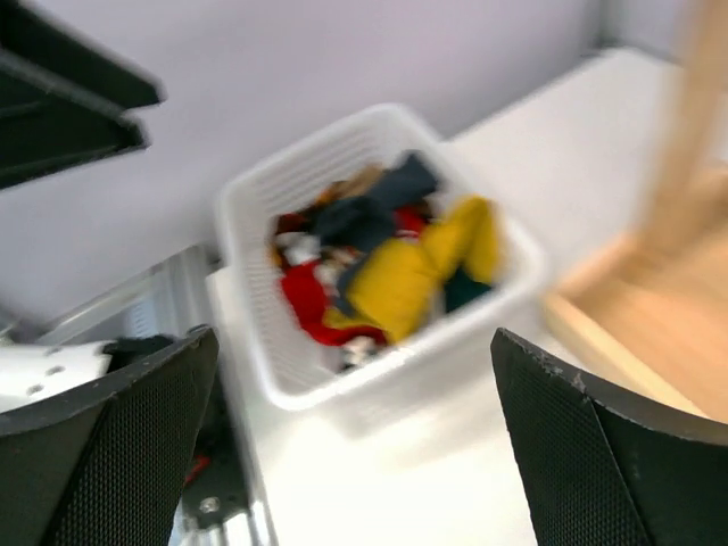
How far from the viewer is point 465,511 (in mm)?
371

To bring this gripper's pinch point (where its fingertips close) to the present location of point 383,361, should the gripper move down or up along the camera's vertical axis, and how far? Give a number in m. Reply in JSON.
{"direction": "down", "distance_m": 0.048}

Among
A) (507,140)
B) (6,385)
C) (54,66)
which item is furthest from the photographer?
(507,140)

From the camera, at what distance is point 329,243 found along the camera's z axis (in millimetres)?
504

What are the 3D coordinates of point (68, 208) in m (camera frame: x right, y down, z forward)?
(-0.394, -0.091, 0.589)

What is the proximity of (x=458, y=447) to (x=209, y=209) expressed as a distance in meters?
0.490

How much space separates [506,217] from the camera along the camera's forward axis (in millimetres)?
408

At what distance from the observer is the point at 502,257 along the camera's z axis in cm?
40.8

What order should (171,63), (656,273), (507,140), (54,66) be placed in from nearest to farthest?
(54,66), (656,273), (171,63), (507,140)

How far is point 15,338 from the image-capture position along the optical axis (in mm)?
650

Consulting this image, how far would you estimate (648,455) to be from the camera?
6.9 centimetres

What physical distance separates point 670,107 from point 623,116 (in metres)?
0.343

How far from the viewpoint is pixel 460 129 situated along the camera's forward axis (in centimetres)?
75.3

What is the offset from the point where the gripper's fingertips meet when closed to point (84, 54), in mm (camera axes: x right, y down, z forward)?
(-154, -146, 101)

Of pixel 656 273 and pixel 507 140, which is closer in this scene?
pixel 656 273

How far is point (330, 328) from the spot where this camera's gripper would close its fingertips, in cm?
29.8

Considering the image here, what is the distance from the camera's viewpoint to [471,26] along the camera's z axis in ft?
2.110

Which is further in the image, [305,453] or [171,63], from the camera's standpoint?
[171,63]

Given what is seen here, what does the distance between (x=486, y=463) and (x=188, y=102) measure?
536mm

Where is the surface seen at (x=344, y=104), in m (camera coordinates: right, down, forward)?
(-0.028, -0.251, 0.646)

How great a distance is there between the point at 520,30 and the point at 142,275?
696mm

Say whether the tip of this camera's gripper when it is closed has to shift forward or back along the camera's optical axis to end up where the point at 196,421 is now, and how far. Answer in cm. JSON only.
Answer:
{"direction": "back", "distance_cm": 1.9}

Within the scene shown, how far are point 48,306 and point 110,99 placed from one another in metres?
0.544

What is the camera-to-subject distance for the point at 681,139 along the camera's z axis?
0.312 m

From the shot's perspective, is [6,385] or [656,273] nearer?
[6,385]

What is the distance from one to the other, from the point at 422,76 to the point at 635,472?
0.681 m

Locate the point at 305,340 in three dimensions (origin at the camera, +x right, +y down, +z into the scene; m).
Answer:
(-0.063, 0.069, 0.482)
